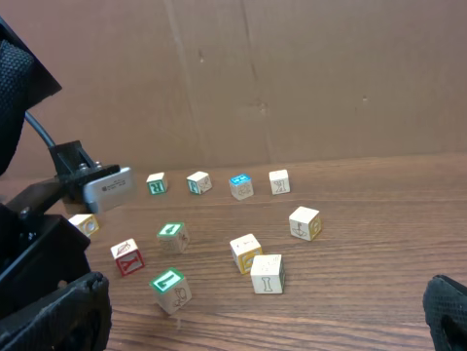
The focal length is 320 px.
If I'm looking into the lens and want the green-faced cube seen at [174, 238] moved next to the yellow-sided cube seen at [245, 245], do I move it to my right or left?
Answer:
Left
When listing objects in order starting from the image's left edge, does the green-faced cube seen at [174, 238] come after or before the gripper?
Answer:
Before
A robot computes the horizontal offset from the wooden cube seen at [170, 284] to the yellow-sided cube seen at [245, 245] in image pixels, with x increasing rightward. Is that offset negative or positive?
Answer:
Positive
